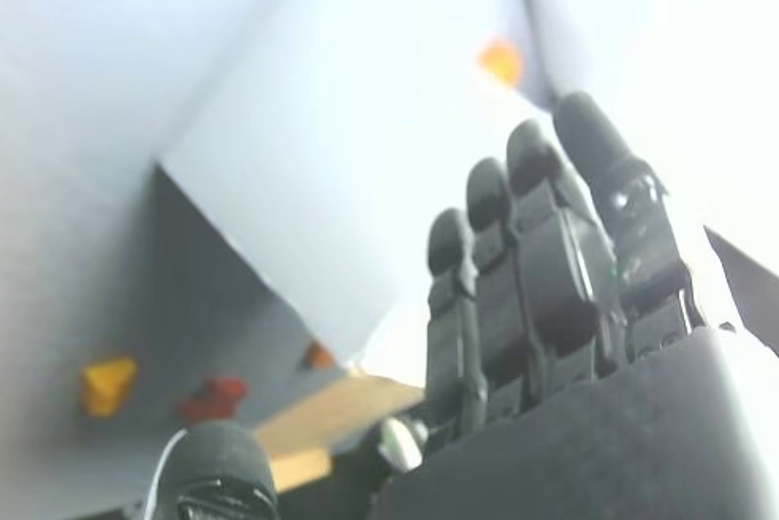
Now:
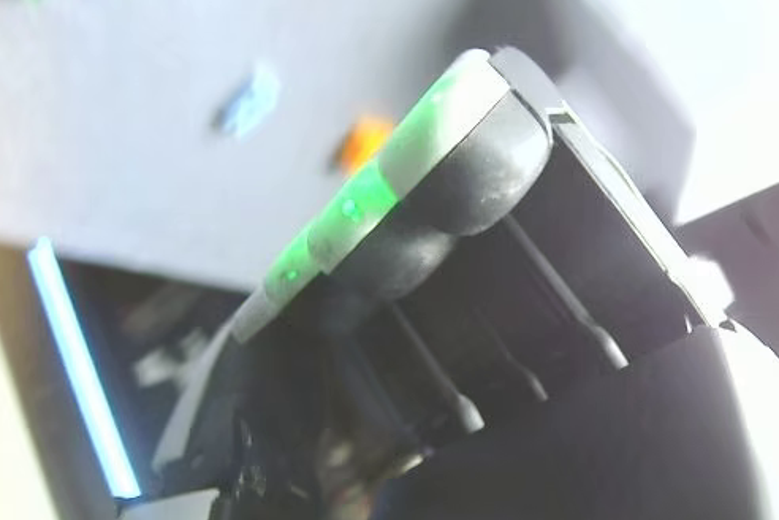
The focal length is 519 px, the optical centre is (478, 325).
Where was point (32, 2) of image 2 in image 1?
out of view
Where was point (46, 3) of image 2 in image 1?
out of view
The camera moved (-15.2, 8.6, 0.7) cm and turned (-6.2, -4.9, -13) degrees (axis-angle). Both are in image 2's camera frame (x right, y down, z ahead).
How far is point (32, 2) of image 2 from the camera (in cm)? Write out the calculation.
Same point in image 1: out of view, so can't triangulate
Depth ≈ 21.3 cm
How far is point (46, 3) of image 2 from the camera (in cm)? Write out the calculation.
Same point in image 1: out of view, so can't triangulate
Depth ≈ 21.6 cm
